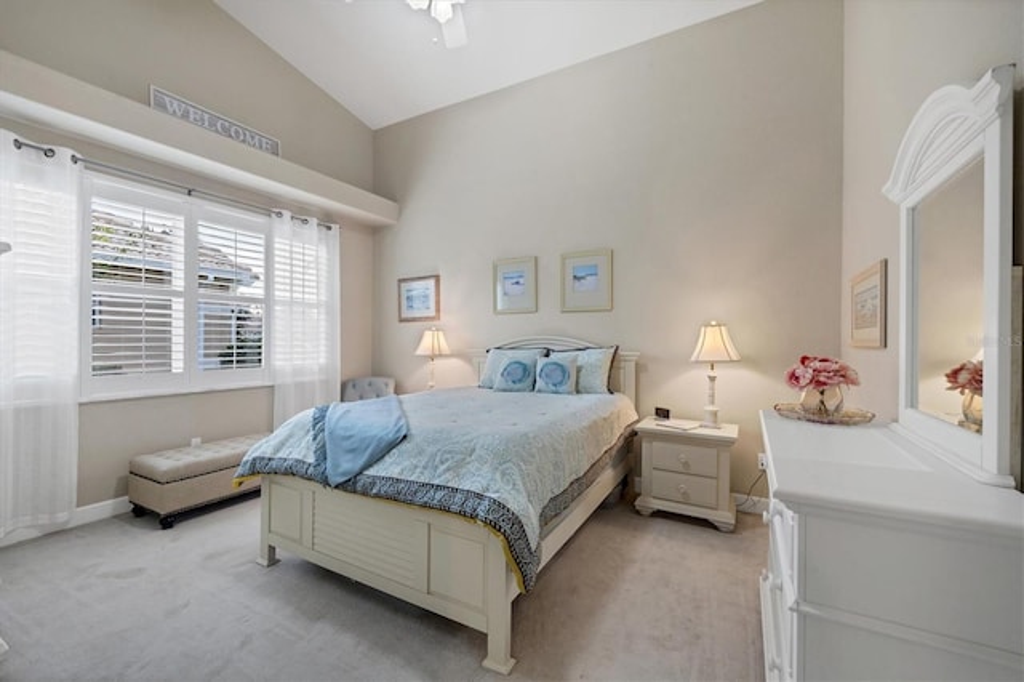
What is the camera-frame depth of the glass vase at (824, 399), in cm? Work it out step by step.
Opposite edges: (800, 402), (844, 402)
Actual size parallel to the image plane ≈ 16.3 cm
Size in pixels = 844 - 800 = 44 px
Focal length ≈ 420 px
Distance from the camera = focal length · actual size / size in pixels = 420 · 16.3 / 44 = 155.6 cm
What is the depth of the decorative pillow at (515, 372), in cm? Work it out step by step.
Opposite edges: (495, 378), (535, 378)
Actual size parallel to the image plane ≈ 32.2 cm
Size in pixels = 535 - 495 = 40 px
Distance from the camera = focal length · actual size / size in pixels = 420 · 32.2 / 40 = 338.1 cm
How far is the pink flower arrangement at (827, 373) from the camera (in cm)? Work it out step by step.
Opposite edges: (785, 379), (857, 373)
Actual size parallel to the image plane ≈ 27.0 cm
Size in pixels = √((857 - 785)² + (379 - 373)²) = 72 px
Distance from the camera = focal length · actual size / size in pixels = 420 · 27.0 / 72 = 157.5 cm
